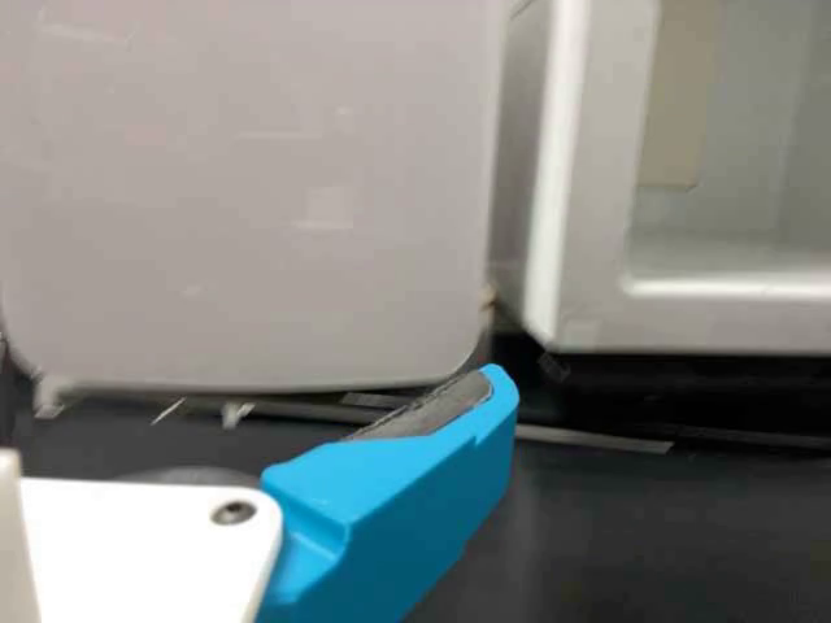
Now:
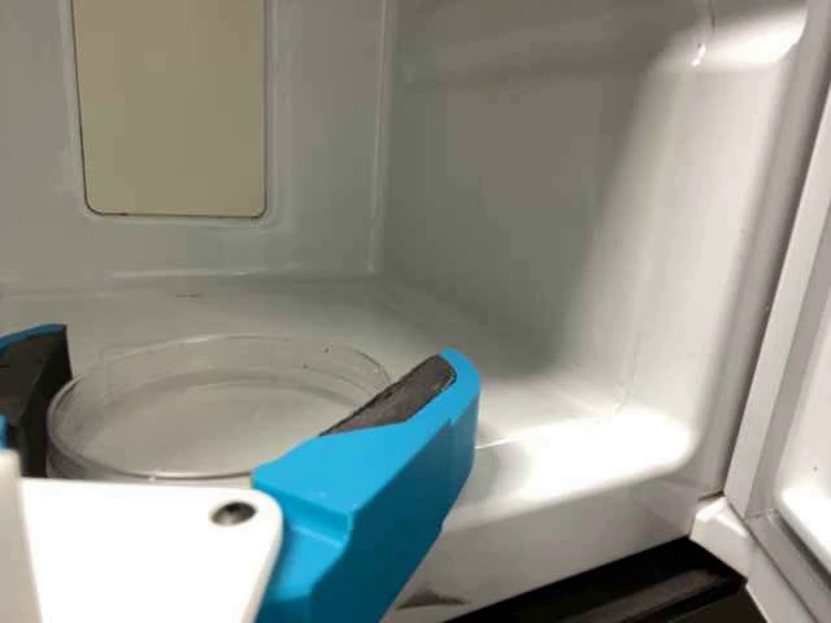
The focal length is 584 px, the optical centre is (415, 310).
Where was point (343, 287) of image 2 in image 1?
[748, 238]
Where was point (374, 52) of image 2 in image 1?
[789, 73]
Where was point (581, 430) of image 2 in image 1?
out of view
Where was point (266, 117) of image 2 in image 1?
[707, 121]
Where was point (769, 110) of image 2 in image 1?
out of view
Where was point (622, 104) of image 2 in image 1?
out of view
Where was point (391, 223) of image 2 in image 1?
[788, 193]
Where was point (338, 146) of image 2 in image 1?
[754, 138]
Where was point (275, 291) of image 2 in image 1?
[700, 237]
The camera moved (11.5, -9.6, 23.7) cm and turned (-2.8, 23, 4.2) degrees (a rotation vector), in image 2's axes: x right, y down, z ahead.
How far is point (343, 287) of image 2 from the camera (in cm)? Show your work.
Match in image 1: (748, 238)
Lens distortion: small
With the camera's turn undone = (748, 238) rotated by (2.8, -23, -4.2) degrees = (479, 206)
Parallax in x = 479 - 343 = 136 px
Pixels from centre = 479 - 415 = 64 px
Depth = (focal length × move right - pixels from centre × move ahead) / parallax = (584 × 11.5 - 64 × 23.7) / 136 = (6716 - 1516.8) / 136 = 5199.2 / 136 = 38.2 cm
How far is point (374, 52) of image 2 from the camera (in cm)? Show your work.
Match in image 1: (789, 73)
Lens distortion: small
With the camera's turn undone = (789, 73) rotated by (2.8, -23, -4.2) degrees = (502, 60)
Parallax in x = 502 - 374 = 128 px
Pixels from centre = 502 - 415 = 87 px
Depth = (focal length × move right - pixels from centre × move ahead) / parallax = (584 × 11.5 - 87 × 23.7) / 128 = (6716 - 2061.9) / 128 = 4654.1 / 128 = 36.4 cm
